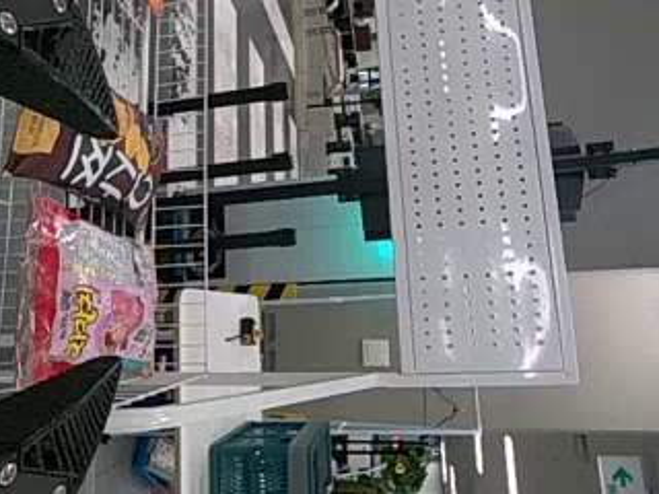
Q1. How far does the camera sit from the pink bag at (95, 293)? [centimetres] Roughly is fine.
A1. Roughly 41 centimetres from the viewpoint.

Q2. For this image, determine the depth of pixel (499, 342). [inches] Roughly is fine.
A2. Roughly 21 inches from the viewpoint.

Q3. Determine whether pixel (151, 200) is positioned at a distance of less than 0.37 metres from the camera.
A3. Nope.

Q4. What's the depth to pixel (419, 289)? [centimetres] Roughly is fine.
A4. 55 centimetres.

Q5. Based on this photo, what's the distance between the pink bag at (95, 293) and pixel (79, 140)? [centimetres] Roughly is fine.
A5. Best guess: 15 centimetres.

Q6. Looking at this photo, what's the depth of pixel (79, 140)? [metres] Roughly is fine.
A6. 0.41 metres, roughly.

